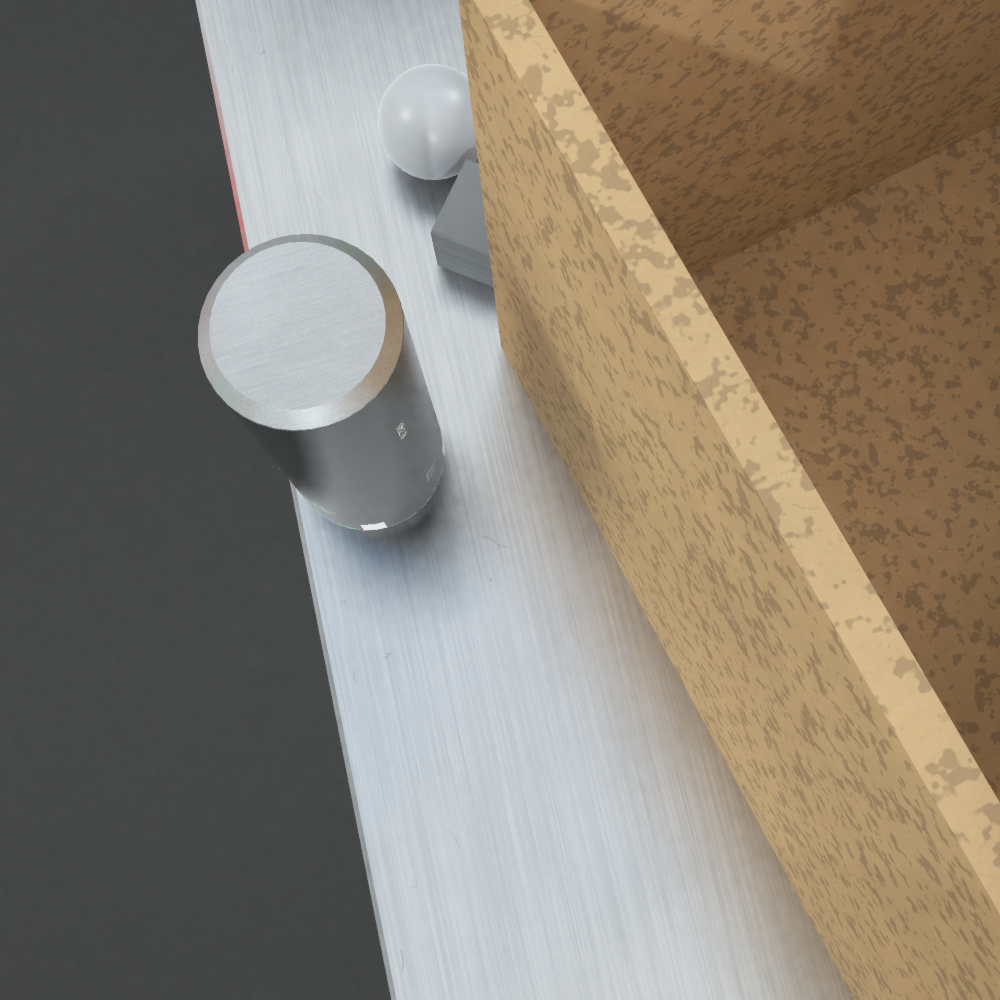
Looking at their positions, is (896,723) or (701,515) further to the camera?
(701,515)

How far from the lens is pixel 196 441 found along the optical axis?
1238 millimetres

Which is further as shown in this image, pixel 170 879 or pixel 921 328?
pixel 170 879

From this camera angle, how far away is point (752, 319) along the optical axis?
46.4 cm

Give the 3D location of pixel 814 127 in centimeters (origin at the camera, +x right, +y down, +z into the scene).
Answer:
(9.5, -11.2, 39.6)

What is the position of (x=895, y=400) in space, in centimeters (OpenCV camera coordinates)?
(13.7, -3.5, 45.6)

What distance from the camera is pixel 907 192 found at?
0.473m

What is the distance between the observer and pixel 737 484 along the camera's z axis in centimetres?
24.0

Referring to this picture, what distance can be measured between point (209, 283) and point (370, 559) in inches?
34.79

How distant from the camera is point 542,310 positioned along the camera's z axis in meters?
0.349

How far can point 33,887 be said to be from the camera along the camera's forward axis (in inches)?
45.38

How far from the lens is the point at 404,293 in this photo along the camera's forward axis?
0.475m

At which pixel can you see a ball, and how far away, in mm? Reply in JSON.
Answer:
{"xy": [428, 122], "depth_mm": 449}

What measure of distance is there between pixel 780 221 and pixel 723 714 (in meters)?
0.180

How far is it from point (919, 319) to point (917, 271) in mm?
18

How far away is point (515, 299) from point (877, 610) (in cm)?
18.8

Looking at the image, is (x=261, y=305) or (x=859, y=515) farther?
(x=859, y=515)

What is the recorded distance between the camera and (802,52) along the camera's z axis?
1.127 feet
